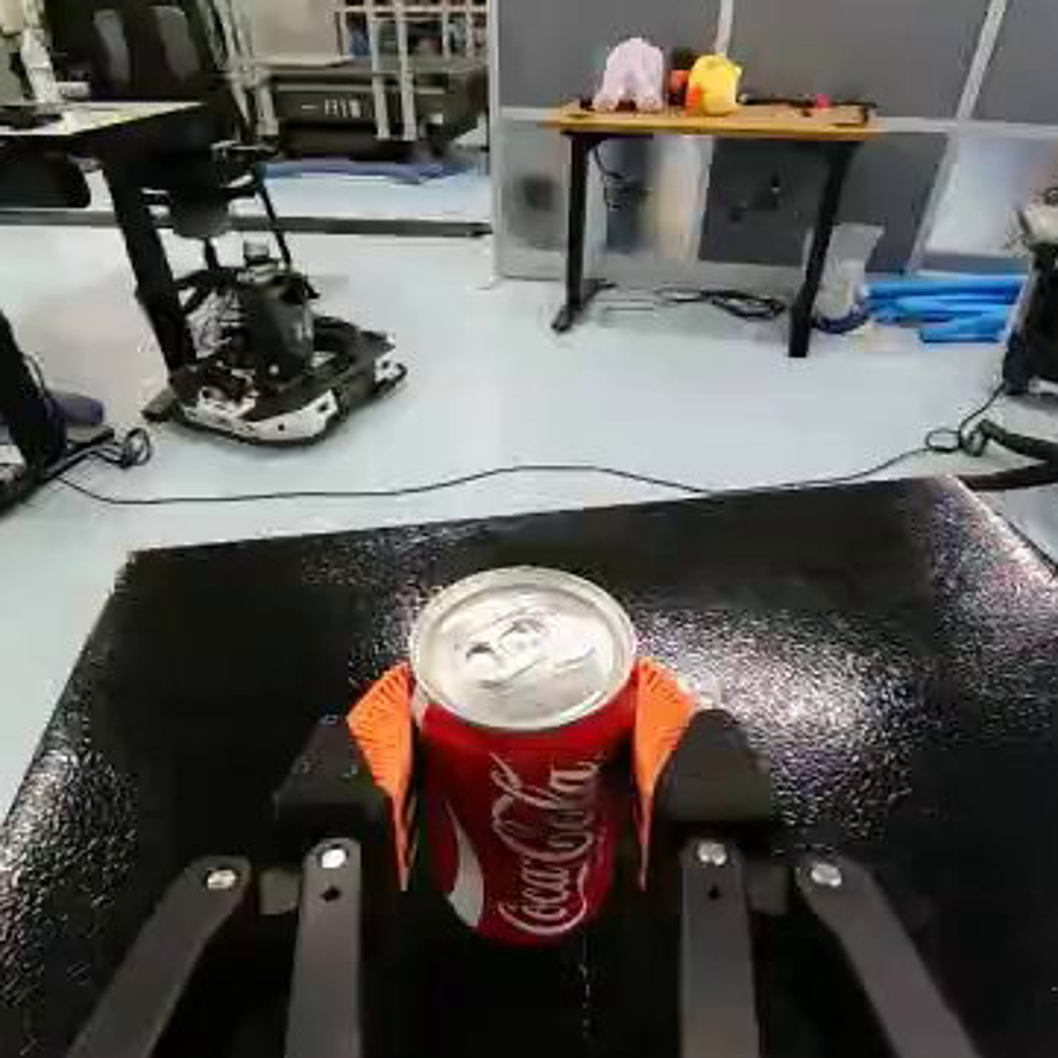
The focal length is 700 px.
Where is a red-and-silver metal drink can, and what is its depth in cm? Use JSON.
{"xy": [526, 655], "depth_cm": 16.9}
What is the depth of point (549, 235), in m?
3.011
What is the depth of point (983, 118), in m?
2.390
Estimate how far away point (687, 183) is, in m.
2.664
